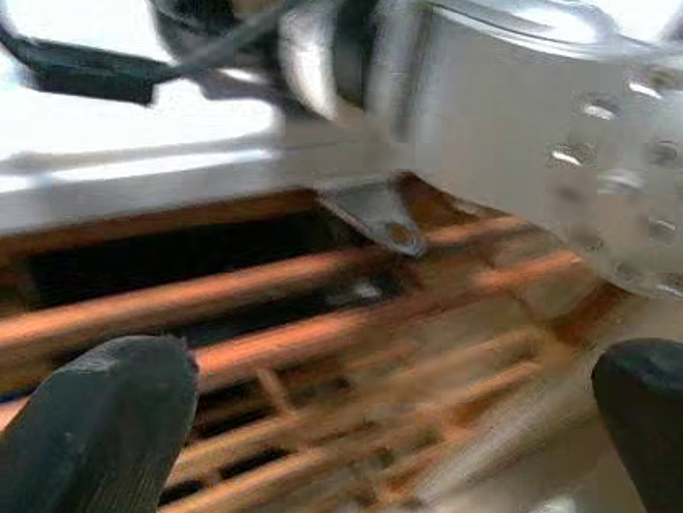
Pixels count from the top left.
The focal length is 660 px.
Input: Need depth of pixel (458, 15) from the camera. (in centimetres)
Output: 15.6 cm.
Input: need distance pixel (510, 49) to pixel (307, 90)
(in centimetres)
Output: 8.5 cm.
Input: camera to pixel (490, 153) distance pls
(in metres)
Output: 0.163 m.
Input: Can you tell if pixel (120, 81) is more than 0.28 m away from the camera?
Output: No.
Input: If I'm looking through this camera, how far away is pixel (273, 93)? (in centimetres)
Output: 22.4 cm.
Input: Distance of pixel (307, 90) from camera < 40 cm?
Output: Yes.
